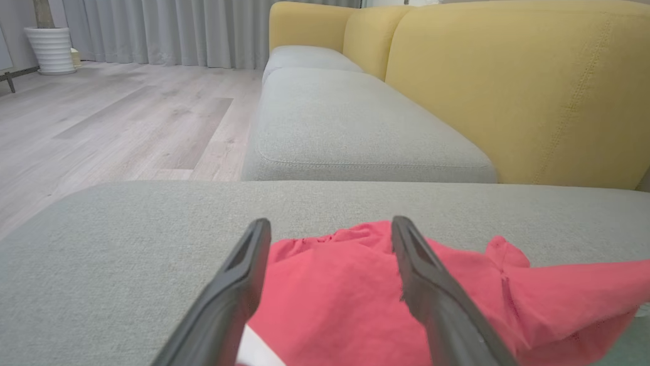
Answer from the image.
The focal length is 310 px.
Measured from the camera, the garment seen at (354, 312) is 16 cm away.
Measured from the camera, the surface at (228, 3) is 327 cm away.
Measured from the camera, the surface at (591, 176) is 63 cm away.
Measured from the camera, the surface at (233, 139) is 162 cm away.
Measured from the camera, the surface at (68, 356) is 19 cm away.
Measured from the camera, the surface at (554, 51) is 61 cm away.
